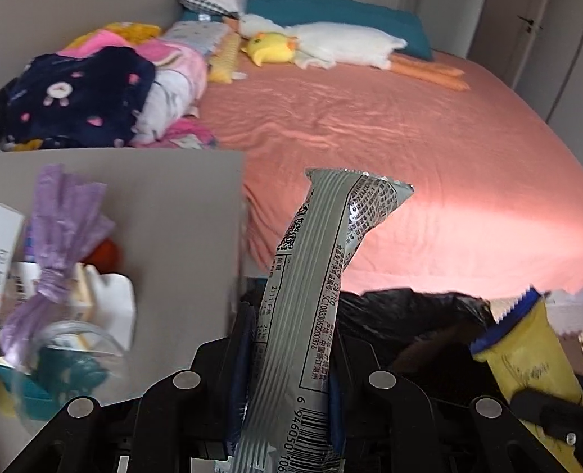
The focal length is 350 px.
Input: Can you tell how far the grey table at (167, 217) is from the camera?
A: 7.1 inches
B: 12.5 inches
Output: B
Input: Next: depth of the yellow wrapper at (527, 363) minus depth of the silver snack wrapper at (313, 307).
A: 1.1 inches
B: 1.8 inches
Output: A
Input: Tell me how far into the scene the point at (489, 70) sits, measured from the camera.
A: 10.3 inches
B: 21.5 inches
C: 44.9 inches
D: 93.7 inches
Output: D
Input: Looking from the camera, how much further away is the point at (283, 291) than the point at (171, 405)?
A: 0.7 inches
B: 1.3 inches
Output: B
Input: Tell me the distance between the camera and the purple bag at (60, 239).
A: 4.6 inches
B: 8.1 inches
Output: B
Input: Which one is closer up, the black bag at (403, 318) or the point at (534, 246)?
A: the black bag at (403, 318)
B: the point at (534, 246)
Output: A
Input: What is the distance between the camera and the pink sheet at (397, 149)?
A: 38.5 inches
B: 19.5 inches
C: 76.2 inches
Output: A
